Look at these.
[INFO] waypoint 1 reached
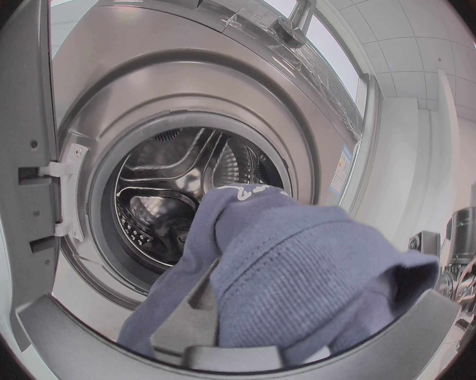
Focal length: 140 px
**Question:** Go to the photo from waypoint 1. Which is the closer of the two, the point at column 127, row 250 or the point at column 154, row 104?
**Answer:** the point at column 154, row 104

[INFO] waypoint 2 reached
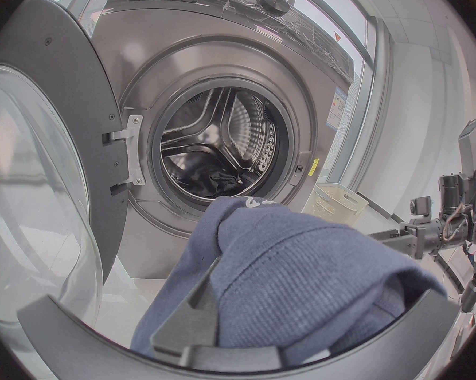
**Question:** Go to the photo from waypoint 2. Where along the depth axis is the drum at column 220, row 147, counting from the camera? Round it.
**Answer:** 53 centimetres

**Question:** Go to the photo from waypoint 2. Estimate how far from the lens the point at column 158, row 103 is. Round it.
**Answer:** 18 centimetres

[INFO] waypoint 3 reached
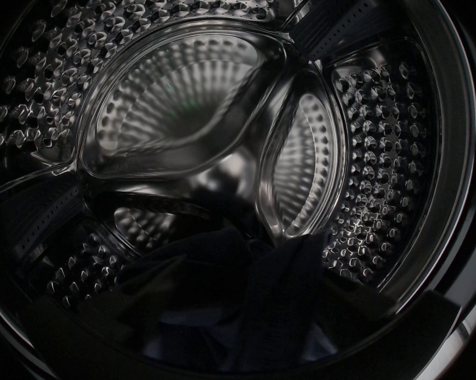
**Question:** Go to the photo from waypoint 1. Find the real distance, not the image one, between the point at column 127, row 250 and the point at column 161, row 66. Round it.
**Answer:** 28 centimetres

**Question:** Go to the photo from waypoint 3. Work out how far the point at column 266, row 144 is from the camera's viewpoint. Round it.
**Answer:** 18 centimetres

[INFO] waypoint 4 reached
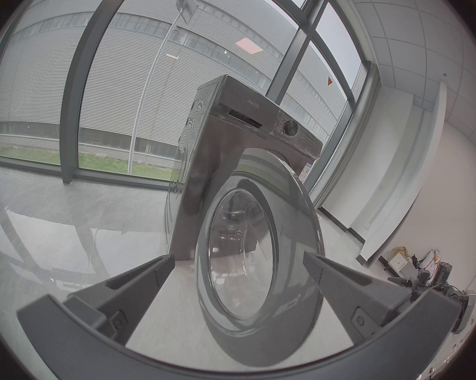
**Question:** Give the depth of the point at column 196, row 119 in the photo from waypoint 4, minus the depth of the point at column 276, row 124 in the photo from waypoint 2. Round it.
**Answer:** 12 centimetres

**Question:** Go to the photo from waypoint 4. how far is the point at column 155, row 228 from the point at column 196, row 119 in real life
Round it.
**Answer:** 70 centimetres

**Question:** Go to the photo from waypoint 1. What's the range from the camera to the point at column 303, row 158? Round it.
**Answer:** 22 centimetres

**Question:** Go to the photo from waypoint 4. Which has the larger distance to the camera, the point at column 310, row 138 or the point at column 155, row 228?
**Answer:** the point at column 155, row 228

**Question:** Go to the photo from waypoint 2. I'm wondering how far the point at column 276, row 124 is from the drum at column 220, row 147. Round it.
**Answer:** 28 centimetres

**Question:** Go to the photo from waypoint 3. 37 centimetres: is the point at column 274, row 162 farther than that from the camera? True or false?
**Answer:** false

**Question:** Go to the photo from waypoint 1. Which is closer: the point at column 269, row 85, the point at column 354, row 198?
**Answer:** the point at column 269, row 85

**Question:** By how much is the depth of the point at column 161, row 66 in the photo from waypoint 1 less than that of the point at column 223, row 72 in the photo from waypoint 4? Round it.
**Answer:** 74 centimetres

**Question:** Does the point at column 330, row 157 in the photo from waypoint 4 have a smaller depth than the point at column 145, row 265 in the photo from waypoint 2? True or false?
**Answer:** false

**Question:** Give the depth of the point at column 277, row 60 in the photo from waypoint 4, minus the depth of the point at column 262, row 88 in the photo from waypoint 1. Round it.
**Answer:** 80 centimetres

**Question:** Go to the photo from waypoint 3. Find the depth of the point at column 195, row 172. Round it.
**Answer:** 17 centimetres

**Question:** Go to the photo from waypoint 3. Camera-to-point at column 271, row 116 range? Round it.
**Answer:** 17 centimetres

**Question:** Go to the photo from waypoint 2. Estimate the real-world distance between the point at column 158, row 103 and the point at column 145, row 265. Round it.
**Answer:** 45 centimetres

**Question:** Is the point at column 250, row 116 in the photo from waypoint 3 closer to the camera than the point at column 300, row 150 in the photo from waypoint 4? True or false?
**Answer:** true

